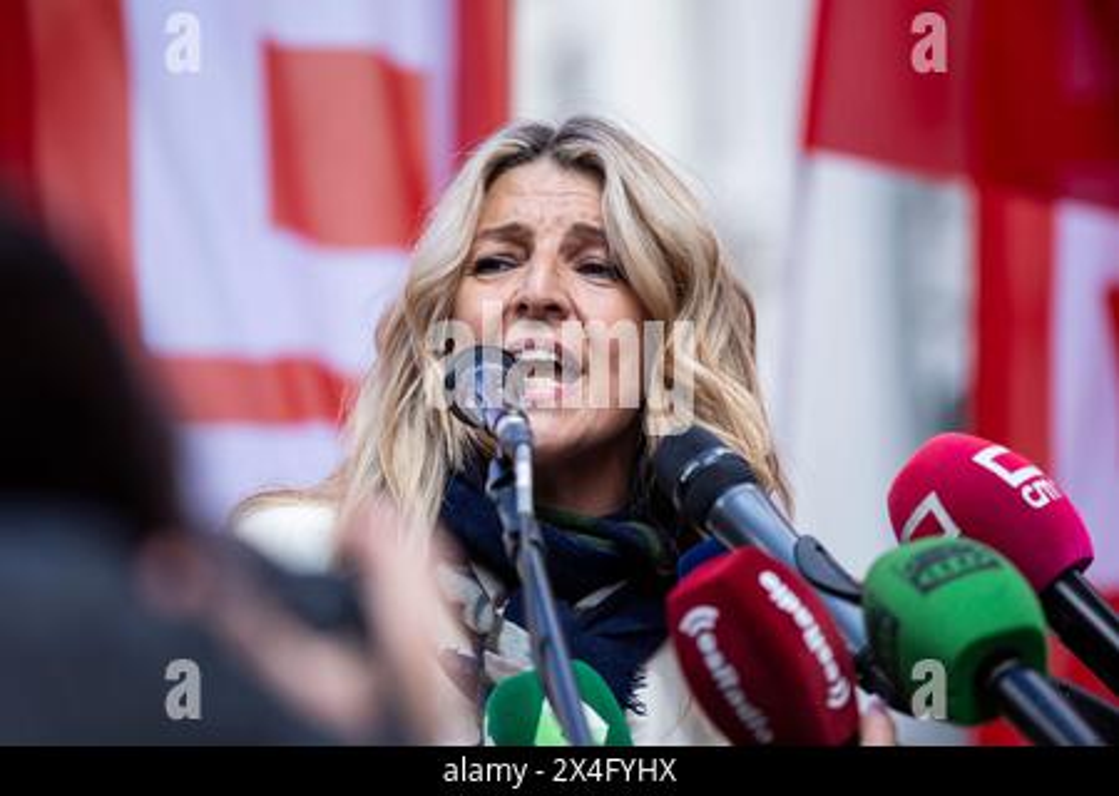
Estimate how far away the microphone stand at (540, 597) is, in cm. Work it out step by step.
Edge pixels: (501, 414), (570, 743)
Actual size across the view: about 17.4 cm
Size in pixels = sqrt((570 - 501)^2 + (743 - 414)^2) = 336 px
Focal length: about 4420 px
Depth = focal length * actual size / size in pixels = 4420 * 17.4 / 336 = 228.9 cm
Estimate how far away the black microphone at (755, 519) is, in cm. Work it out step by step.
Edge pixels: (652, 467), (895, 694)
Actual size across the view: about 17.6 cm
Size in pixels = sqrt((895 - 652)^2 + (694 - 467)^2) = 333 px
Depth = focal length * actual size / size in pixels = 4420 * 17.6 / 333 = 233.6 cm
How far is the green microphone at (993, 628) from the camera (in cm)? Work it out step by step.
Edge pixels: (903, 543), (1045, 745)
Actual size across the view: about 12.5 cm
Size in pixels = sqrt((1045 - 903)^2 + (745 - 543)^2) = 247 px
Depth = focal length * actual size / size in pixels = 4420 * 12.5 / 247 = 223.7 cm
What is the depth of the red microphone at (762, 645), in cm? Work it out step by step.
Edge pixels: (754, 548), (754, 744)
Actual size across the view: about 10.0 cm
Size in pixels = 744 - 548 = 196 px
Depth = focal length * actual size / size in pixels = 4420 * 10.0 / 196 = 225.5 cm
